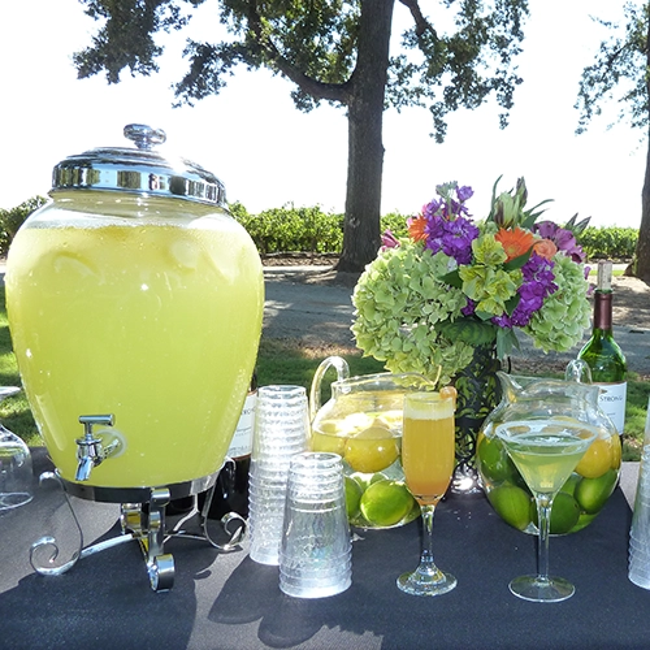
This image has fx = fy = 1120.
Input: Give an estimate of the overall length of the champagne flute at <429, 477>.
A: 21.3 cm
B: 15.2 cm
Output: A
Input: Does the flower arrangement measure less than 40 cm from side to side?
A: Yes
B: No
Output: A
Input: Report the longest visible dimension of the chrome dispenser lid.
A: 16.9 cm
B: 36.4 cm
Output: A
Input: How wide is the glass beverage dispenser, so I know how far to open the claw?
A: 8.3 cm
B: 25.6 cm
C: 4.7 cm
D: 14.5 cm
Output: B
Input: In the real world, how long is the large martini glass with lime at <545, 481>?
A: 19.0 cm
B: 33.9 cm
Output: A
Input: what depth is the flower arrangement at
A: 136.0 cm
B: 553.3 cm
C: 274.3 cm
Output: A
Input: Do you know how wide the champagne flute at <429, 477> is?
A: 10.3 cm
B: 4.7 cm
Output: B
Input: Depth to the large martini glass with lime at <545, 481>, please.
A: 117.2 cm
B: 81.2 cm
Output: A
